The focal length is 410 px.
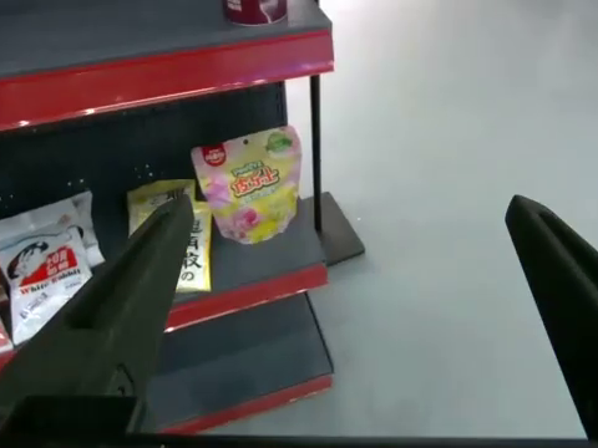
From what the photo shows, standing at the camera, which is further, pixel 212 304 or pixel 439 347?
pixel 439 347

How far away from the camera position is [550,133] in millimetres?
1774

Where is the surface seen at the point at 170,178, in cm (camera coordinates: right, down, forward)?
(-26.5, -9.3, 86.7)

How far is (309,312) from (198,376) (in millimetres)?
329

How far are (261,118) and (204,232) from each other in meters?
0.255

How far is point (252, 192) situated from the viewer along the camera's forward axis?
0.685 meters

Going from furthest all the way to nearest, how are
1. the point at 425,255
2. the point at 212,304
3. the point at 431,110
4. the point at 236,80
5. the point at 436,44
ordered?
the point at 436,44
the point at 431,110
the point at 425,255
the point at 212,304
the point at 236,80

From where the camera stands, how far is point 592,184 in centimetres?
158.2

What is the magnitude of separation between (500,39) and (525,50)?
15.2 centimetres

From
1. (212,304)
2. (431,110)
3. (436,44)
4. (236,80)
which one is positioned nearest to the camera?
(236,80)

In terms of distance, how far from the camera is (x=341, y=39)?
2223 mm

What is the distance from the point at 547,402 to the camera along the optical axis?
106.5cm

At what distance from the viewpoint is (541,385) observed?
1093 millimetres

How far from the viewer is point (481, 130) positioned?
1.787m

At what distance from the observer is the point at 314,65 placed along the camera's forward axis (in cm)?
41.2

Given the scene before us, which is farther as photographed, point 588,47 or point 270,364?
point 588,47

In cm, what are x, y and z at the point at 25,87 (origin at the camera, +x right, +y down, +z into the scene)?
(-22.8, -11.4, 35.5)

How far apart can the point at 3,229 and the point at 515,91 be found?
6.879 feet

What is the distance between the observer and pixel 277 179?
2.257ft

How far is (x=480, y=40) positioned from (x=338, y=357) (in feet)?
6.473

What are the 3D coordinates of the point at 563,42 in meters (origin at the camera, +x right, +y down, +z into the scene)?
(1.492, -1.021, 2.244)

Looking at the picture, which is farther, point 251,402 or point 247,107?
point 251,402

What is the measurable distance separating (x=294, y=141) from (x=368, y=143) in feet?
3.687
